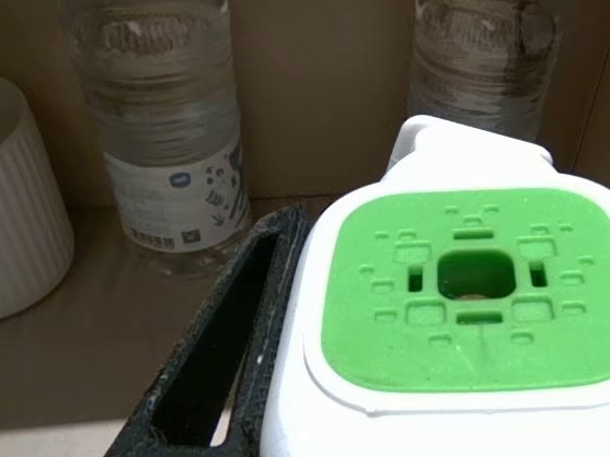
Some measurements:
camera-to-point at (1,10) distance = 37.2 centimetres.
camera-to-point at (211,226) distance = 37.4 centimetres.
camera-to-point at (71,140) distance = 41.5 centimetres.
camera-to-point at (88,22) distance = 31.4 centimetres.
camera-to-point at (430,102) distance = 34.7 centimetres.
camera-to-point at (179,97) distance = 32.6 centimetres.
